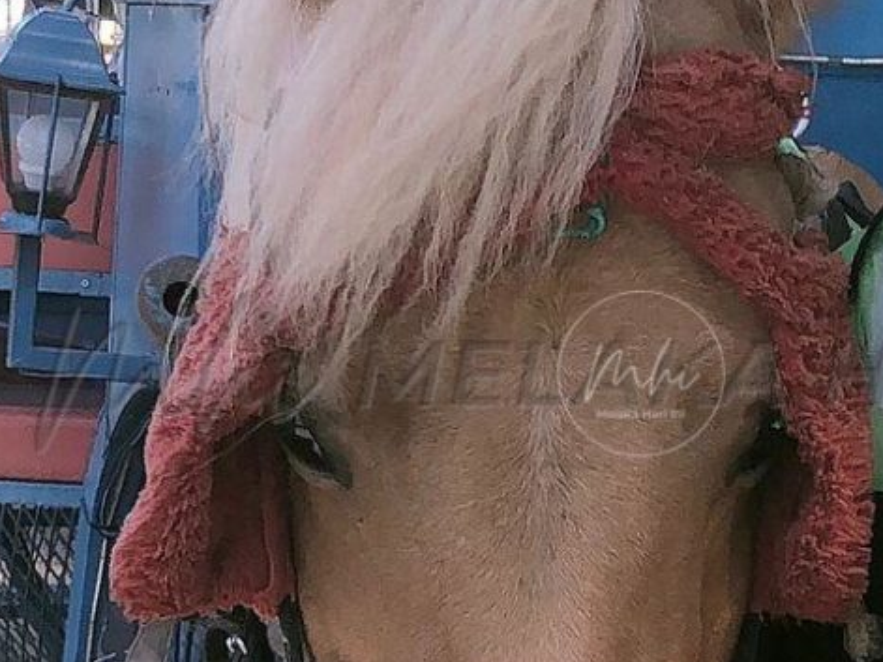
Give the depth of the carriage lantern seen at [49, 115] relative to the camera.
Approx. 252.3 cm
